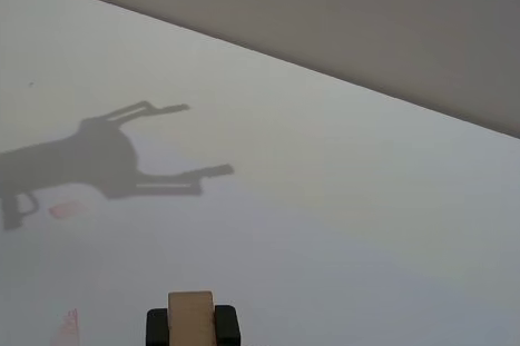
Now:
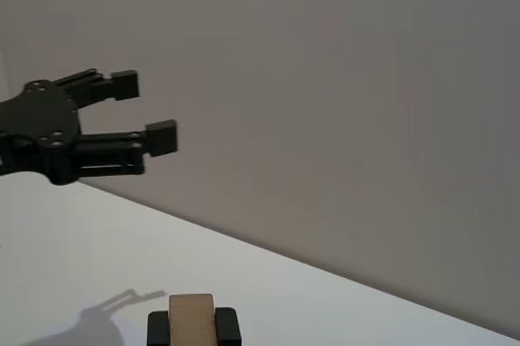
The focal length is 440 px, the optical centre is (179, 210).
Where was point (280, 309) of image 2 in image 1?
[333, 130]
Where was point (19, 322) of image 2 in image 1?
[3, 128]
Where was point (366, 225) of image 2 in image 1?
[464, 23]
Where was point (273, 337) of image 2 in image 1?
[326, 158]
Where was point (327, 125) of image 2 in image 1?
out of view
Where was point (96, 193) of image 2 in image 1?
[99, 4]
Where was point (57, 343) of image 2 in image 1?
[51, 151]
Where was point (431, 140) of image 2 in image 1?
out of view
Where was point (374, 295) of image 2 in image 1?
[453, 121]
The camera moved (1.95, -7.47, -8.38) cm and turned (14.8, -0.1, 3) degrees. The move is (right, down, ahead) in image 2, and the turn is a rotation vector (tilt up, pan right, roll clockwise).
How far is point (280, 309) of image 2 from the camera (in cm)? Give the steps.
In image 1: (333, 130)
Lens distortion: small
Without the rotation = (333, 130) rotated by (-14.8, 0.1, -3) degrees = (330, 237)
Parallax in y = 237 − 309 = -72 px
Pixels from centre = 237 − 210 = 27 px
Depth = (focal length × move down − pixels from centre × move ahead) / parallax = (440 × (-7.47) − 27 × (-8.38)) / (-72) = (-3286.8 − (-226.26)) / (-72) = -3060.54 / (-72) = 42.5 cm
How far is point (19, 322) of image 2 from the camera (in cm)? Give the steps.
In image 1: (3, 128)
Lens distortion: small
Without the rotation = (3, 128) rotated by (-14.8, 0.1, -3) degrees = (5, 252)
Parallax in y = 252 − 322 = -70 px
Pixels from centre = 252 − 210 = 42 px
Depth = (focal length × move down − pixels from centre × move ahead) / parallax = (440 × (-7.47) − 42 × (-8.38)) / (-70) = (-3286.8 − (-351.96)) / (-70) = -2934.84 / (-70) = 41.9 cm
